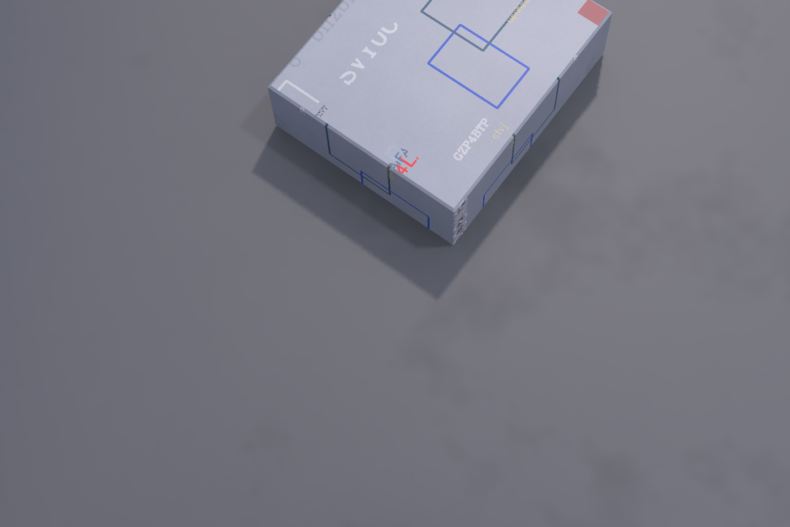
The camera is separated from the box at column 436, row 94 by 47.7 centimetres.
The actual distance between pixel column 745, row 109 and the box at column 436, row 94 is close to 10.6 centimetres.
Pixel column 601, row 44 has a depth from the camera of 50.1 centimetres.
